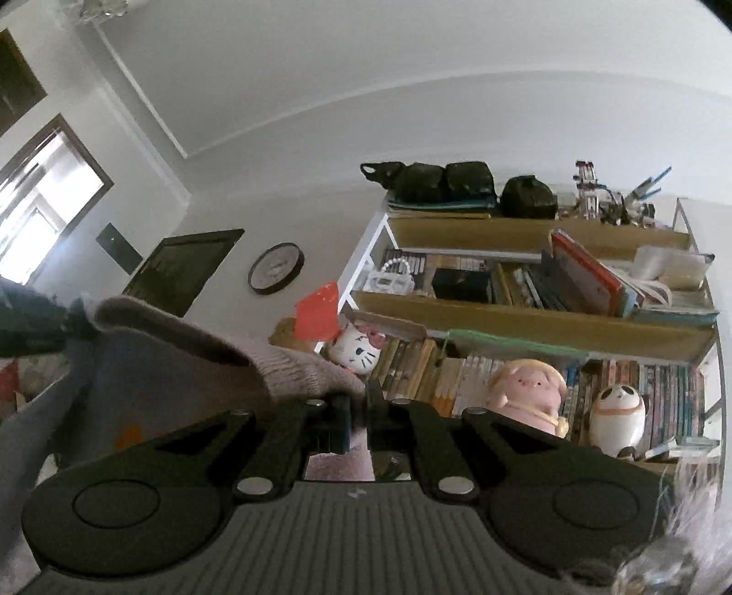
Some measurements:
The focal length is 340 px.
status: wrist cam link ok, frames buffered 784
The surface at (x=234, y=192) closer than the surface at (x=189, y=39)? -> no
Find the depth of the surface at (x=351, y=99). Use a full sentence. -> By my estimate, the surface at (x=351, y=99) is 1.30 m from the camera.
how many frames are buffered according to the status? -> The status says 784 frames are buffered.
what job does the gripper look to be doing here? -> handling a piece of fabric
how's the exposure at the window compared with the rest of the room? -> The window is blown out bright while the room is fairly dim.
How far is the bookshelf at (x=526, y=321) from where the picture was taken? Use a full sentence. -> The bookshelf at (x=526, y=321) is at a depth of 0.60 m.
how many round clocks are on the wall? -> There is one round clock on the wall.
